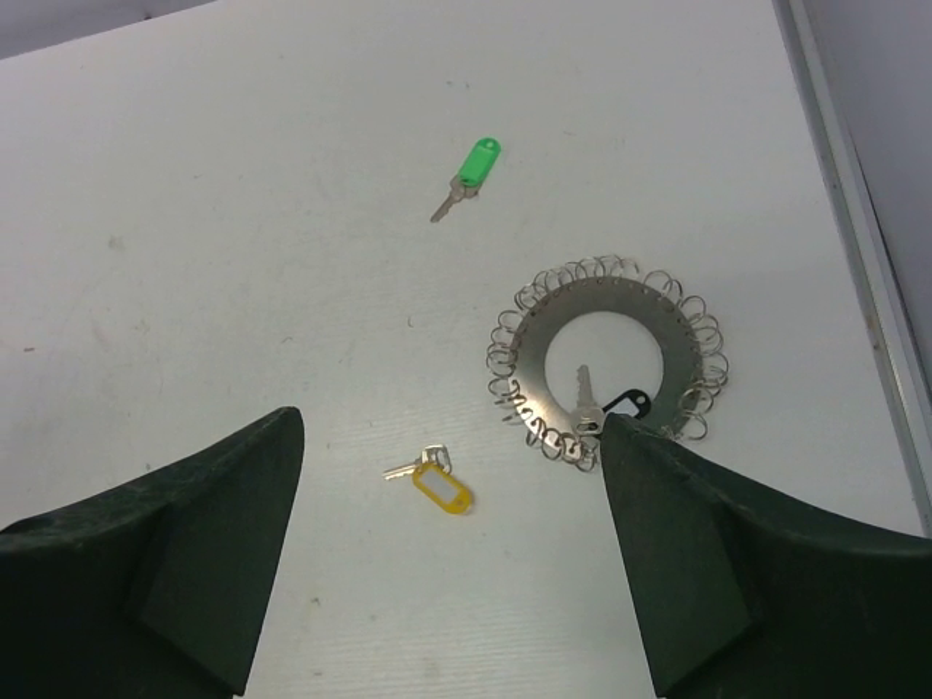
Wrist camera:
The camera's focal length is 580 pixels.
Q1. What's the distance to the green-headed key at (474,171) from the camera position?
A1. approx. 480 mm

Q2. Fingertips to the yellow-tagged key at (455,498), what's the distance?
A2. approx. 279 mm

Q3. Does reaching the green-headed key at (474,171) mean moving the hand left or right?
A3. right

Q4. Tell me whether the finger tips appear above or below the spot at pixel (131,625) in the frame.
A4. above

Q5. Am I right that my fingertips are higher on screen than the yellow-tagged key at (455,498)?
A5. yes

